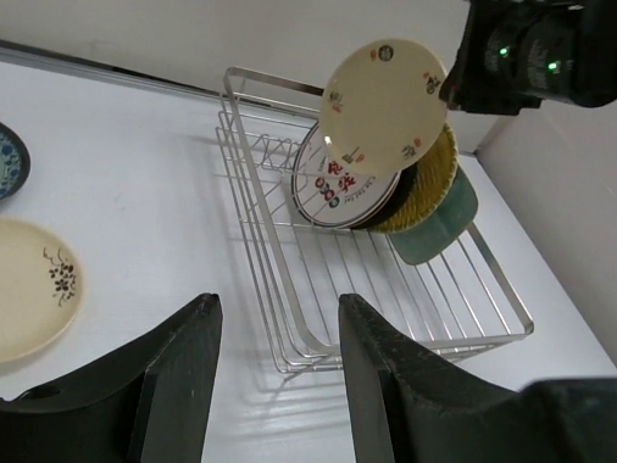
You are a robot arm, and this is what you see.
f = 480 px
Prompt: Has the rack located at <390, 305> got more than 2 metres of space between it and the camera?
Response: No

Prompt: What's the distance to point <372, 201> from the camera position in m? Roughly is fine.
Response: 0.56 metres

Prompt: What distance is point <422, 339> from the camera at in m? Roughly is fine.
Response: 0.61 metres

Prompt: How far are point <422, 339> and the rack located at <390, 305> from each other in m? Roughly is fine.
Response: 0.06 metres

